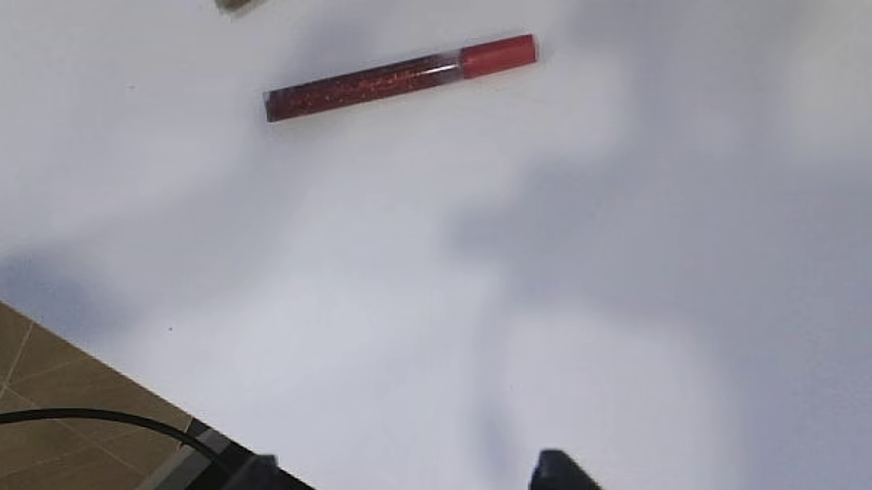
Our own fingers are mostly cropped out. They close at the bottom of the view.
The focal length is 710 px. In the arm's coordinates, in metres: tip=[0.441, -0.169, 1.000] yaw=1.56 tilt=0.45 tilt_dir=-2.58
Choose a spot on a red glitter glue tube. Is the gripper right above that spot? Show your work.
Red glitter glue tube: at (471, 61)
Where the gripper would land: (508, 353)
Gap right in the picture ≈ -0.016 m
Gap up in the picture ≈ 0.133 m
Picture right, in the arm's axes = (cos(yaw), sin(yaw)) = (cos(1.56), sin(1.56)) = (0.011, 1.000)
Picture up, in the arm's axes = (-sin(yaw), cos(yaw)) = (-1.000, 0.011)
Move = gap right × picture right + gap up × picture up = -0.016 × (0.011, 1.000) + 0.133 × (-1.000, 0.011) = (-0.133, -0.015) m
Target = tip + move = (0.441, -0.169) + (-0.133, -0.015) = (0.308, -0.184) m
Distance to move = √((-0.133)² + (-0.015)²) = 0.134 m
Lined up (within 0.02 m)? 0.134 ≥ 0.02, so no
